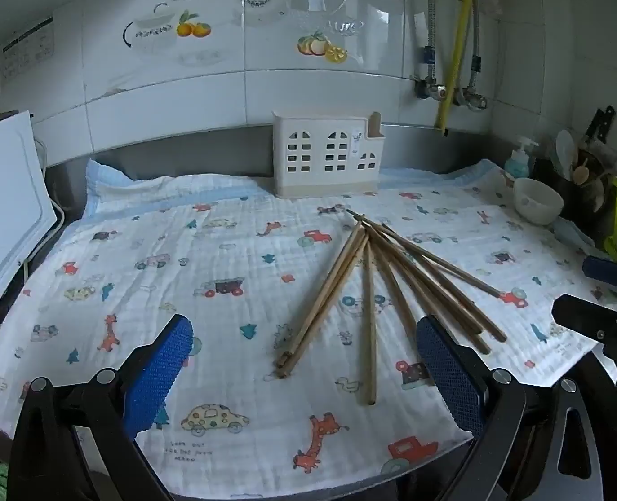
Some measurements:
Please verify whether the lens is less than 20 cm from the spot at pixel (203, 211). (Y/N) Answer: N.
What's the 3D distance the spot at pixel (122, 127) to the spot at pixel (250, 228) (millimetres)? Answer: 345
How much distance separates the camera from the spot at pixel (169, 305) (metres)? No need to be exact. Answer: 0.26
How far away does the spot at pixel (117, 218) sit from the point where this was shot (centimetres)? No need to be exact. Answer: 41
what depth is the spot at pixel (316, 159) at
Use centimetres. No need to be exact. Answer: 43
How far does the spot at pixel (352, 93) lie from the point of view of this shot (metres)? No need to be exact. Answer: 0.49
